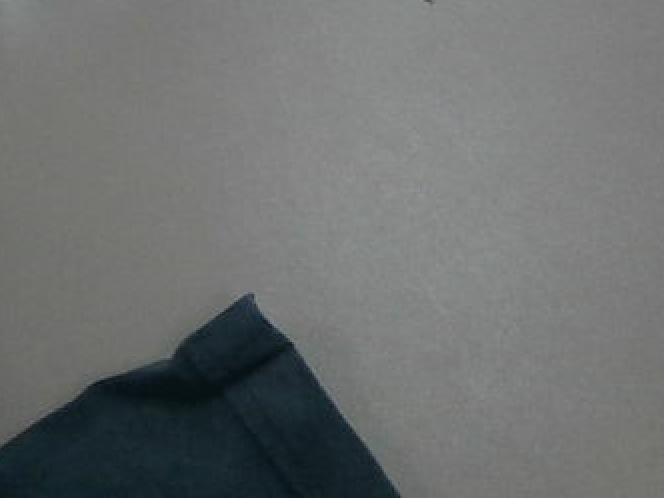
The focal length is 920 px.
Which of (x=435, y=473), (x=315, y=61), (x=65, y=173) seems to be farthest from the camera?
(x=315, y=61)

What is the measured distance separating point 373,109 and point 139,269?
0.097m

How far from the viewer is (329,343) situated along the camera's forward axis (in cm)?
27.2

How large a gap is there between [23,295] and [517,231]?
0.504 feet

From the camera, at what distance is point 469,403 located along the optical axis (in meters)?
0.262

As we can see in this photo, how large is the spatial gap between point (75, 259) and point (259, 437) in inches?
3.35

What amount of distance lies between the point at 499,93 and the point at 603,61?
0.131 ft

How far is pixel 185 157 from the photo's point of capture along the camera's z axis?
0.307 m

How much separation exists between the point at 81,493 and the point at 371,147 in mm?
142

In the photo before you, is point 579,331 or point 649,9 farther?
point 649,9

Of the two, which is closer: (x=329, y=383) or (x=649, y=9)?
(x=329, y=383)

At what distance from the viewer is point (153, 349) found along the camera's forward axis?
10.69 inches

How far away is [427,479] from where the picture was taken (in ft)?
0.825

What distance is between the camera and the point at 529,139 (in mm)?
310

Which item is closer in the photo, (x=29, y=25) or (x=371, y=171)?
(x=371, y=171)

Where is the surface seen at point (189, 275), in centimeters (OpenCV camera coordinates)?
(-4.4, 0.8, 28.4)

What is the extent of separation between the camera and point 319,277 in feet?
0.929

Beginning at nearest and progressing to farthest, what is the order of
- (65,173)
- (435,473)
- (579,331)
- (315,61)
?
(435,473) < (579,331) < (65,173) < (315,61)

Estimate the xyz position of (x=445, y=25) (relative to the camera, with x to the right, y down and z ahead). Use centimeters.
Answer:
(4.1, -8.2, 33.8)

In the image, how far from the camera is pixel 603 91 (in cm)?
32.1

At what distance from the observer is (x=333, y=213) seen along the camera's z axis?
0.295 metres

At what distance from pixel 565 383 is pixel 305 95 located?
0.130 metres

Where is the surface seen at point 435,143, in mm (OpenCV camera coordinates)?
(34, -35, 309)
